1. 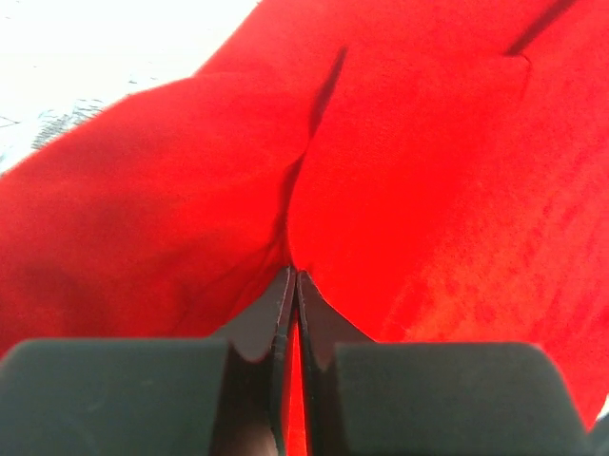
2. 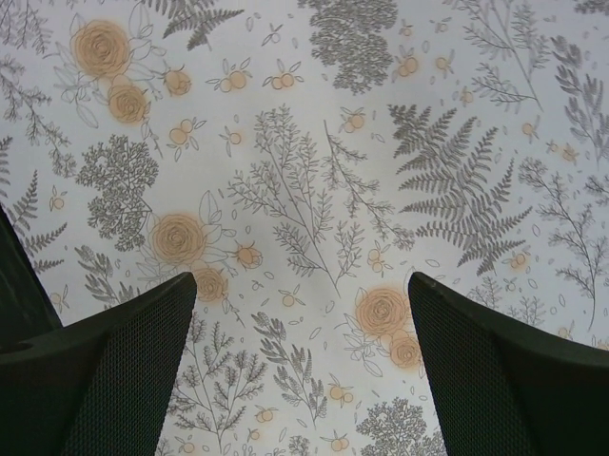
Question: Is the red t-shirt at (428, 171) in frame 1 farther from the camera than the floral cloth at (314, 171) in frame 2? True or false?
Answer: false

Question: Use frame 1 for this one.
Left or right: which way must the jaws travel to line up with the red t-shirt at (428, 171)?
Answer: right

